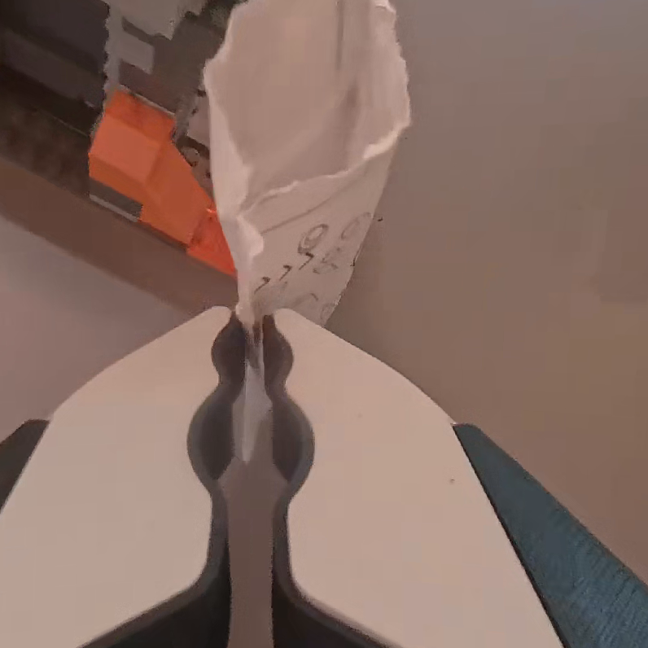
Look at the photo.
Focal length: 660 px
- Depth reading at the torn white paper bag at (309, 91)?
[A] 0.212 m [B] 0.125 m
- B
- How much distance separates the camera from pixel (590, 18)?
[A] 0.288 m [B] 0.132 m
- A
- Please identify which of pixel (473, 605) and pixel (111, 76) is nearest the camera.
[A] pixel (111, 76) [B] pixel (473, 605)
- B
